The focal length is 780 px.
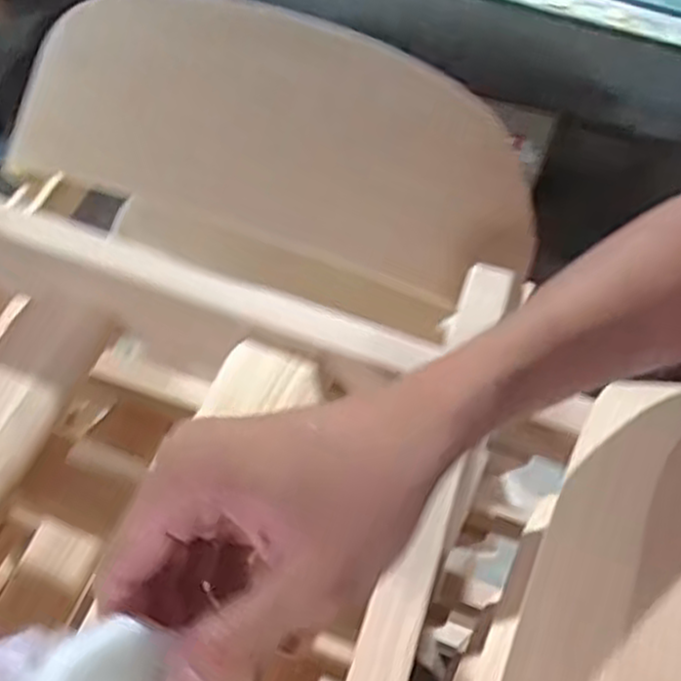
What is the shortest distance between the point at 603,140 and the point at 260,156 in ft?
3.619

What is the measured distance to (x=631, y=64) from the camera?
4.305 feet

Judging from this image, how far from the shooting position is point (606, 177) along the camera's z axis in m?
1.621

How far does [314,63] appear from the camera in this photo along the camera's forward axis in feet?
1.910

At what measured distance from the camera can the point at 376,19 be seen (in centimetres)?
151.4

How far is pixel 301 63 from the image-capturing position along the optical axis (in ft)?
1.916

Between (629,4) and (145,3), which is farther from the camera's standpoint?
(629,4)

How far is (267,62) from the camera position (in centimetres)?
58.8

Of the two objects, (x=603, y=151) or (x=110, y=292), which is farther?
(x=603, y=151)

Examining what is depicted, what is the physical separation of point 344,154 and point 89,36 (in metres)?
0.243

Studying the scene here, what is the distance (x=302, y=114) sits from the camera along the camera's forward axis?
0.587 metres

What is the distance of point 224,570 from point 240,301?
1.068 feet

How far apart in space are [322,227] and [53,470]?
290 mm

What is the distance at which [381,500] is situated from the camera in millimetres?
233

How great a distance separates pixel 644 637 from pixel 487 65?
4.416 ft

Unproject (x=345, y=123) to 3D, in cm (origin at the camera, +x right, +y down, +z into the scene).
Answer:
(0.4, -16.2, 58.3)

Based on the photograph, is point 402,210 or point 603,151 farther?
point 603,151

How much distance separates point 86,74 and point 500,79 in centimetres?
107.0

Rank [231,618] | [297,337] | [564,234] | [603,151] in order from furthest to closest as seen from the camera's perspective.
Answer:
[564,234] > [603,151] > [297,337] > [231,618]

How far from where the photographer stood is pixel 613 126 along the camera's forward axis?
145.1 centimetres

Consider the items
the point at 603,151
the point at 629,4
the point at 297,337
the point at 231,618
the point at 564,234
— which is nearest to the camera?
the point at 231,618

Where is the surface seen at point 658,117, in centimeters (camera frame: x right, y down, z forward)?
(55.1, -38.7, 138.5)

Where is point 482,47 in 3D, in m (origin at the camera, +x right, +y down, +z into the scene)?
(0.260, -0.538, 1.451)
